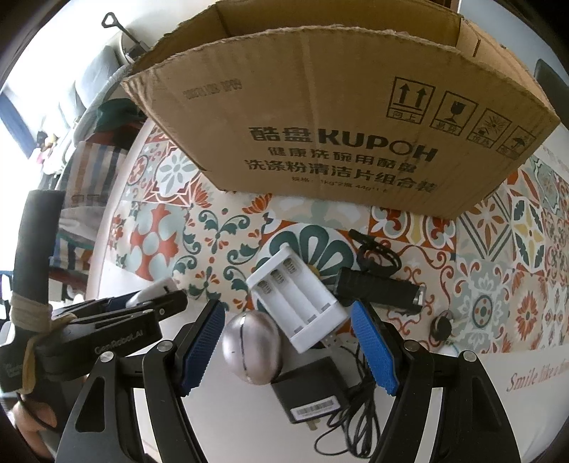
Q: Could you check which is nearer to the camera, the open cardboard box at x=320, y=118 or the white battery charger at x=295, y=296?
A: open cardboard box
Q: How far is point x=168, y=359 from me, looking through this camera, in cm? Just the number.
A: 6.6
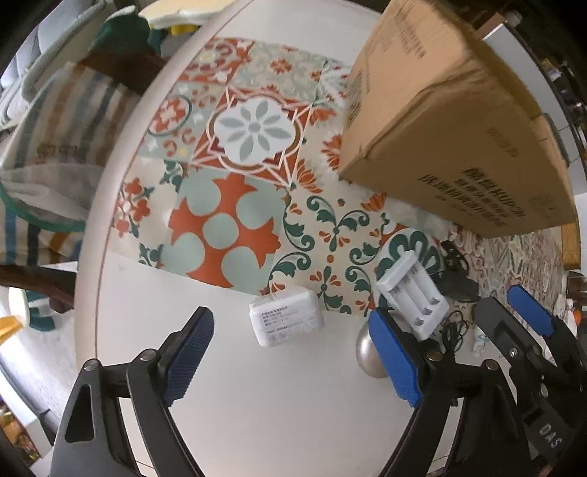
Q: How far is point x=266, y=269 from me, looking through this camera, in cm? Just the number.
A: 17.5
